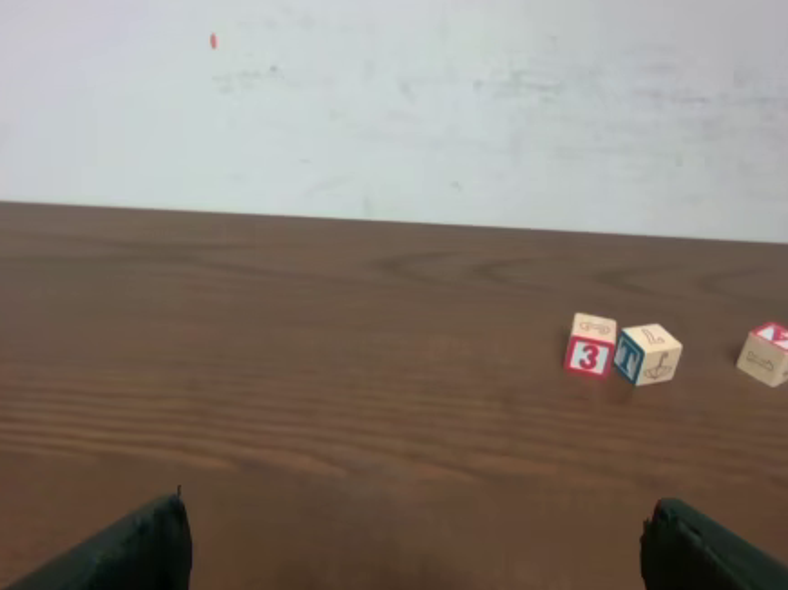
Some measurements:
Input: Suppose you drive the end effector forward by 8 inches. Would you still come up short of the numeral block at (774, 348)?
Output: Yes
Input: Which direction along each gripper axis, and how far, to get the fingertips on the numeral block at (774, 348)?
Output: Right 24.1 centimetres / down 11.9 centimetres / forward 27.7 centimetres
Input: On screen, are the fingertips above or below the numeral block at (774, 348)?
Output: Below
